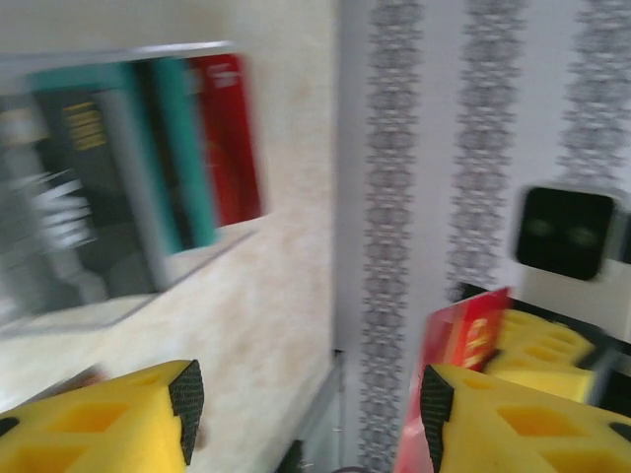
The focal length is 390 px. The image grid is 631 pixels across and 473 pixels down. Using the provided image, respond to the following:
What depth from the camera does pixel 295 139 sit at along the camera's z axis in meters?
0.435

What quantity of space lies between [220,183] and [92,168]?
0.069 metres

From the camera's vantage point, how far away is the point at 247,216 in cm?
21.9

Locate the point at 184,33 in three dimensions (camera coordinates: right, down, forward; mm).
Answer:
(-81, -135, 252)

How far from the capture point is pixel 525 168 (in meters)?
0.547

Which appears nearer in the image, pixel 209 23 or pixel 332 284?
pixel 209 23

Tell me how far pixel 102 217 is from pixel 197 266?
13.5cm

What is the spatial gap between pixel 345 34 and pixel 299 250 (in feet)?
1.170

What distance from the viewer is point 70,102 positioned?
13.8cm

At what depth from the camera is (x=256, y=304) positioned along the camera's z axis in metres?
0.379

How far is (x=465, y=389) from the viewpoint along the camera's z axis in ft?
0.243

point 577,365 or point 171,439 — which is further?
point 577,365

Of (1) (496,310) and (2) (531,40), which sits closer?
(1) (496,310)

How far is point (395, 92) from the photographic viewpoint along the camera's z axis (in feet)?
1.926

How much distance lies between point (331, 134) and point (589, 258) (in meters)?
0.420

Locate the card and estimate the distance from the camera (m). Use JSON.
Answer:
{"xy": [467, 340], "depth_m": 0.117}

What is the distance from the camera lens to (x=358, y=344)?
69.5 cm

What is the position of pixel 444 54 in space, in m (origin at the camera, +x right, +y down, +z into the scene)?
(0.195, -0.267, 0.554)
